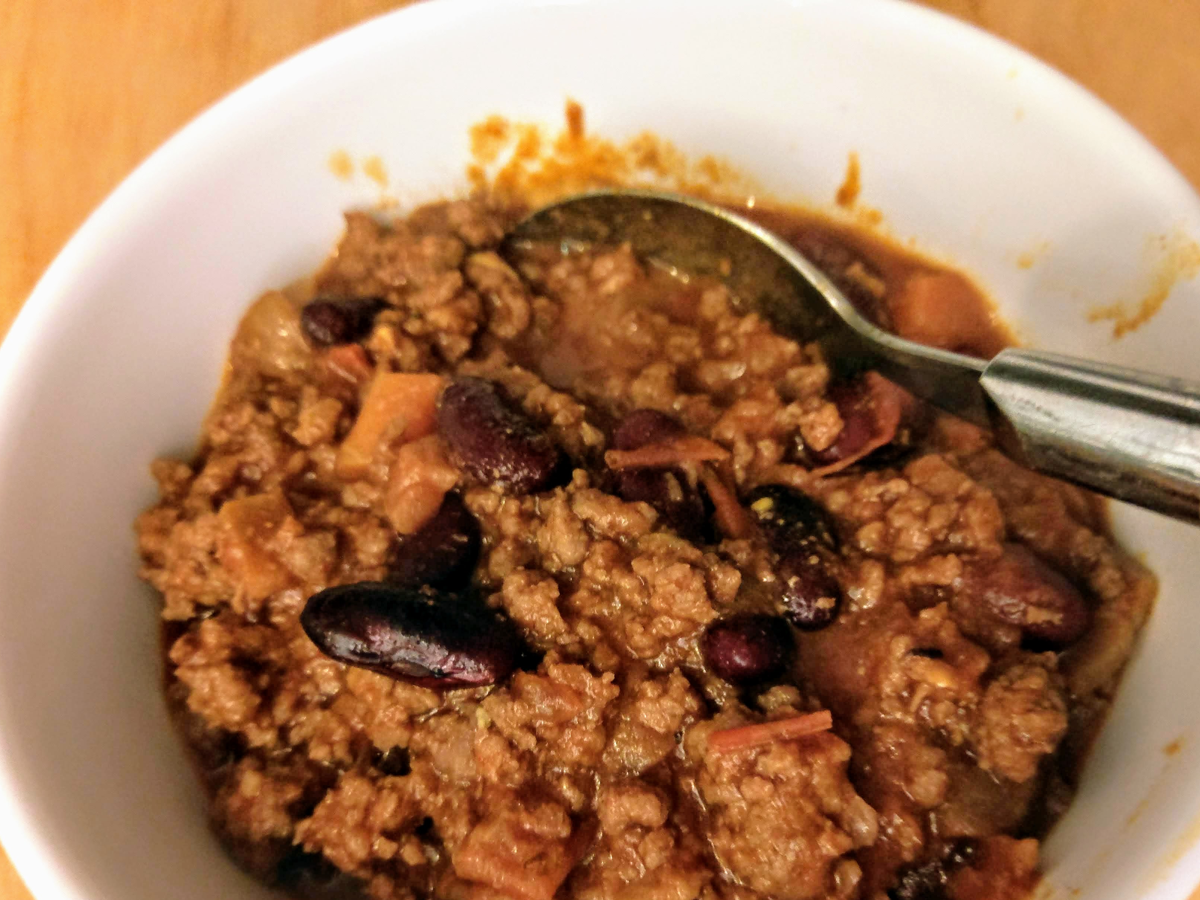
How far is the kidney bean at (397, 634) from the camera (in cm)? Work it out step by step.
Edge pixels: (301, 618), (521, 651)
Actual span ≈ 2.3 cm
Span in the image = √((521 − 301)² + (651 − 618)²) = 222 px
Focal length ≈ 1120 px
Depth = focal length × actual span / span in the image = 1120 × 2.3 / 222 = 11.6 cm
